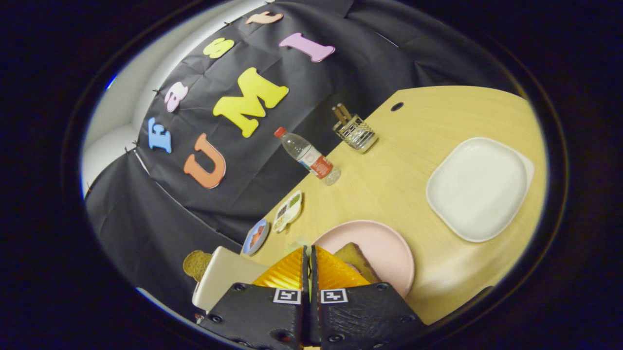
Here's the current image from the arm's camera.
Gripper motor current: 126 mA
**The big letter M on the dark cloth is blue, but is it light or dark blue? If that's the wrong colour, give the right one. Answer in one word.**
Yellow

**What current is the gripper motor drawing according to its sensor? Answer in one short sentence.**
The gripper motor is drawing 126 mA.

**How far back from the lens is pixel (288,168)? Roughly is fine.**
approximately 83 cm

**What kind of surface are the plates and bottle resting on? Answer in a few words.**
A light wooden table

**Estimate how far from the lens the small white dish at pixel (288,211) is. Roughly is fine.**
approximately 54 cm

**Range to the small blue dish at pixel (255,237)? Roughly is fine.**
approximately 58 cm

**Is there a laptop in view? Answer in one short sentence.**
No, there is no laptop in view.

